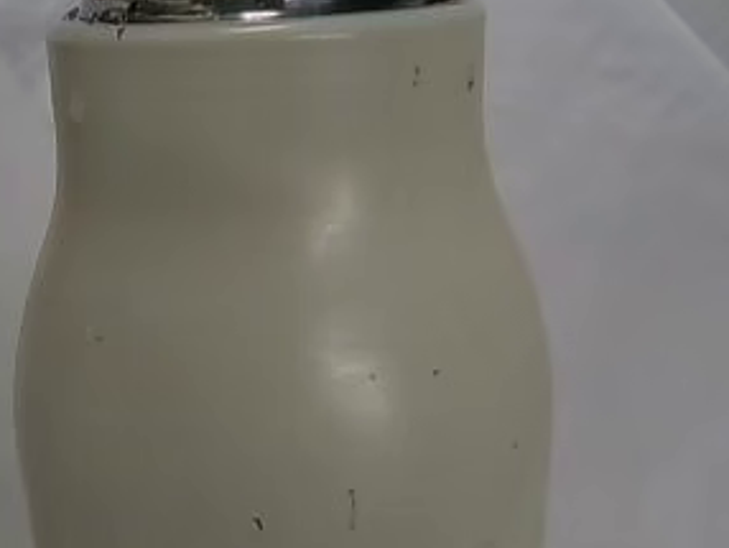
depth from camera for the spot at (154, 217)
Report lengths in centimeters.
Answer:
11 cm
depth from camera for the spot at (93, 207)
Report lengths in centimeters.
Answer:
11 cm
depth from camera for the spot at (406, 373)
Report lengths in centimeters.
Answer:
11 cm
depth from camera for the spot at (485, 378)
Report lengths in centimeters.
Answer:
12 cm
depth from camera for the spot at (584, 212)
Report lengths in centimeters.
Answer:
55 cm
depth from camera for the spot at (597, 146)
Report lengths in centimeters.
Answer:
56 cm
